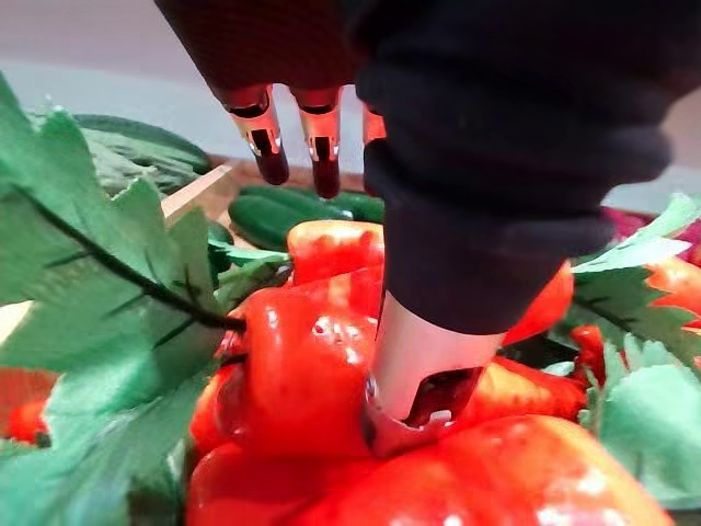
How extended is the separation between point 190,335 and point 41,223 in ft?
0.155

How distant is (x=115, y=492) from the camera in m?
0.082

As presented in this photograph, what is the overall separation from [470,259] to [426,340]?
2.3cm

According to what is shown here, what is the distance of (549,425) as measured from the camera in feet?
0.299

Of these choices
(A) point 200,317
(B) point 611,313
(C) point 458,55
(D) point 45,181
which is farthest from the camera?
(B) point 611,313

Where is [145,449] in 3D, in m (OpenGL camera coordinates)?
(-0.057, -0.047, -0.088)

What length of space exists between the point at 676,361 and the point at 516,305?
11.6 centimetres

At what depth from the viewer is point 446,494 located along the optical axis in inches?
3.18

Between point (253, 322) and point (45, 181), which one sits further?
point (253, 322)

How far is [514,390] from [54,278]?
0.457ft

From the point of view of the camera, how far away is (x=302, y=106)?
133 millimetres

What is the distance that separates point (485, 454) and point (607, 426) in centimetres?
6.1

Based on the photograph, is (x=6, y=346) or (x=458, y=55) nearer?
(x=458, y=55)

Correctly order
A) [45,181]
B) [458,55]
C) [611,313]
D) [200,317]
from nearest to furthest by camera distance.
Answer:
[458,55]
[45,181]
[200,317]
[611,313]

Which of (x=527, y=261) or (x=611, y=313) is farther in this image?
(x=611, y=313)

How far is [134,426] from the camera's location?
92 millimetres

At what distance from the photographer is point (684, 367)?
0.127 metres

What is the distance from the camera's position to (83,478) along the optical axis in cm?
8.2

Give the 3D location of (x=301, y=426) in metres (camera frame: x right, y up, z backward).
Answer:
(-0.018, -0.048, -0.104)

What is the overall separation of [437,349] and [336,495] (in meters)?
0.051

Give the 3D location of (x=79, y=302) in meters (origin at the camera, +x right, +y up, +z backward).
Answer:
(-0.071, -0.008, -0.084)

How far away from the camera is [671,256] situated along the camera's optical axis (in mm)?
147

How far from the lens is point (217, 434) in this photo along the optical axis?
11.2cm
